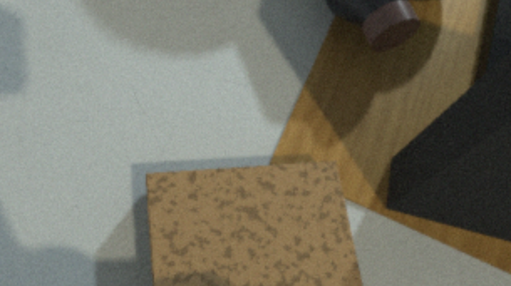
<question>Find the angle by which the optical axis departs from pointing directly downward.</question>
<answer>27 degrees</answer>
